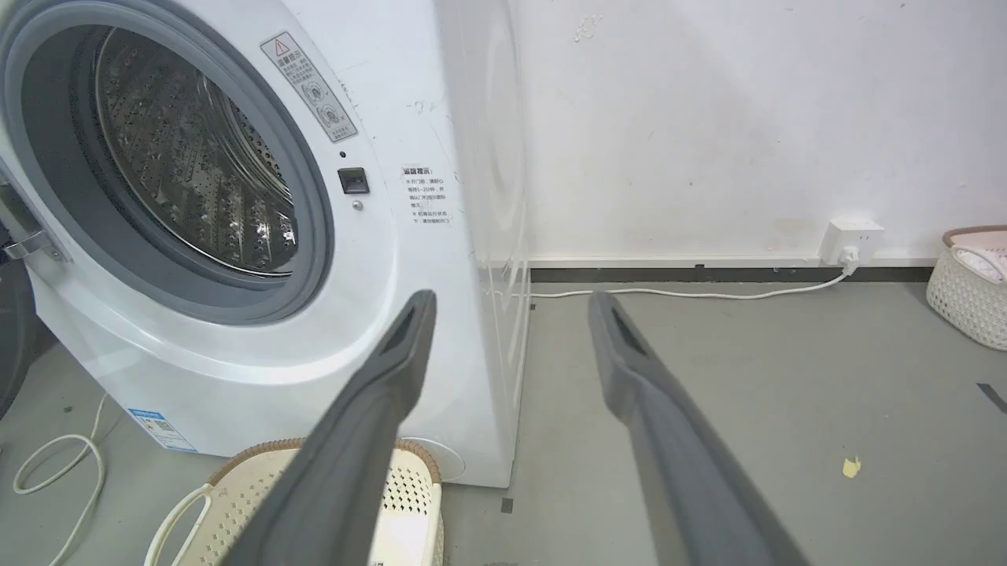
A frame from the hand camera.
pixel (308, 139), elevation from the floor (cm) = 51
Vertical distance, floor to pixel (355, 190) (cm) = 47
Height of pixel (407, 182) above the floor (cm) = 48
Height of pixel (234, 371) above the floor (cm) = 24
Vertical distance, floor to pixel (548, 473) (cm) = 0
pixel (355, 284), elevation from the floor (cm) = 37
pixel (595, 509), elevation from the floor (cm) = 0
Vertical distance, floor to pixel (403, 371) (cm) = 53
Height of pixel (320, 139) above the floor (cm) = 51
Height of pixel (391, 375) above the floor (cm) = 53
